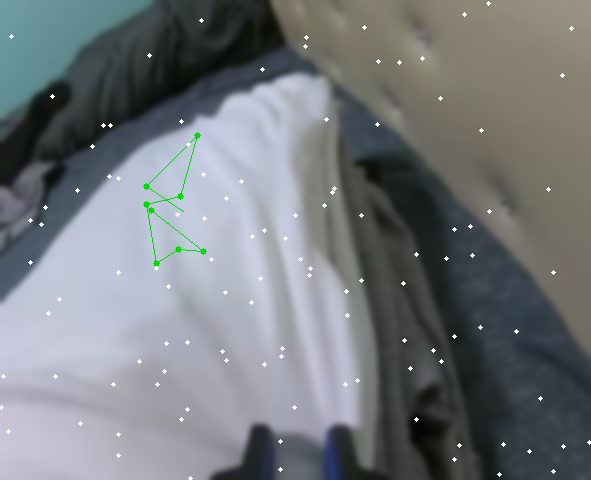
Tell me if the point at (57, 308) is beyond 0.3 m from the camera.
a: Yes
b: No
b: No
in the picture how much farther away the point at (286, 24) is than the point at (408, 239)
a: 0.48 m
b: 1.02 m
a: 0.48 m
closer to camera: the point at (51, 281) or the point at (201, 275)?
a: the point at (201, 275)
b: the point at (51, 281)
a: the point at (201, 275)
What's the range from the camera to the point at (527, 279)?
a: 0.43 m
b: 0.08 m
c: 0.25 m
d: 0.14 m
c: 0.25 m
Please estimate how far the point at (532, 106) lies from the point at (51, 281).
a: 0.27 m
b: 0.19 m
a: 0.27 m
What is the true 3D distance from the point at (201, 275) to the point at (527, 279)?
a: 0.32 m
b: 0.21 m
b: 0.21 m
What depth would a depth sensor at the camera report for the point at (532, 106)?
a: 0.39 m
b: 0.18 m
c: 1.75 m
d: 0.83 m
b: 0.18 m
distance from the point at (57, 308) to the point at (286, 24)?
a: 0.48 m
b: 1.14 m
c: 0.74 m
c: 0.74 m
